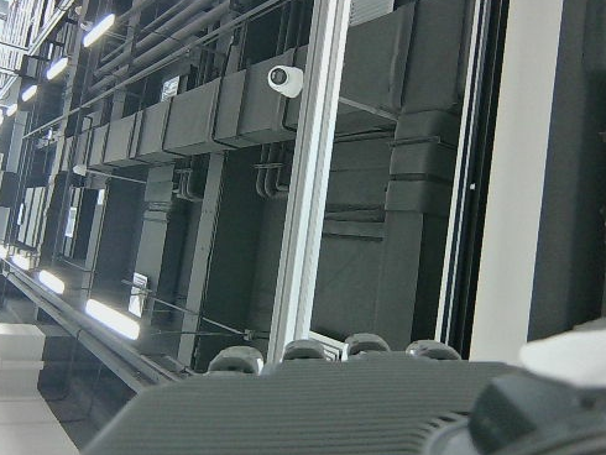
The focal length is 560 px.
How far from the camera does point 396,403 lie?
0.104 m

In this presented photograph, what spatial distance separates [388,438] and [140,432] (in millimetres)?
42

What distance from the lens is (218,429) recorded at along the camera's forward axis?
0.098 metres

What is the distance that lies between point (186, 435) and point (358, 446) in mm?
29

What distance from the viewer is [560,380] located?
8.4 centimetres

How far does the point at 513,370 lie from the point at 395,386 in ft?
0.079

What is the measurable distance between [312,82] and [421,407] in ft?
3.663

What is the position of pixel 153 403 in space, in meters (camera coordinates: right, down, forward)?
(-0.027, 0.032, 0.106)

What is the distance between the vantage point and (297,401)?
0.105 metres

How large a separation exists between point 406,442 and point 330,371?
0.027 meters

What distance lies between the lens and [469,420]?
0.303 ft

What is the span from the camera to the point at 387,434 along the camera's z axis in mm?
95

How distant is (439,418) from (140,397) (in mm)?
55

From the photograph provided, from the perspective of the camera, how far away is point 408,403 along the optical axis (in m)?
0.104

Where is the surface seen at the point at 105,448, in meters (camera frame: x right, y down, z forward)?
(-0.032, 0.036, 0.094)

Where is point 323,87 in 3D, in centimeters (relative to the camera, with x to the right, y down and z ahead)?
(4.3, -29.4, 116.1)

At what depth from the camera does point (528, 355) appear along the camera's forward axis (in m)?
0.090

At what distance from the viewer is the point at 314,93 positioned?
116.2 cm
